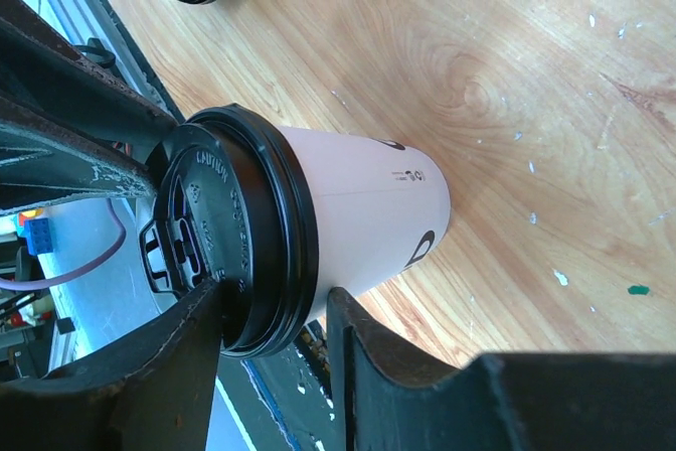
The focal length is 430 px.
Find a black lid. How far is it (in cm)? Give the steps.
Location: (235, 227)
Opposite edges: (233, 106), (233, 355)
Size in pixels = 355 - 106 = 249 px
Physical size ≈ 7.9 cm
Distance = focal length × physical size / size in pixels = 430 × 7.9 / 249 = 13.6 cm
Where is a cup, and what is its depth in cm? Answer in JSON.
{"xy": [301, 211], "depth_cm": 12.2}
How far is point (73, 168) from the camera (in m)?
0.152
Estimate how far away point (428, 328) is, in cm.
22.5
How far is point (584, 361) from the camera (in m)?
0.035
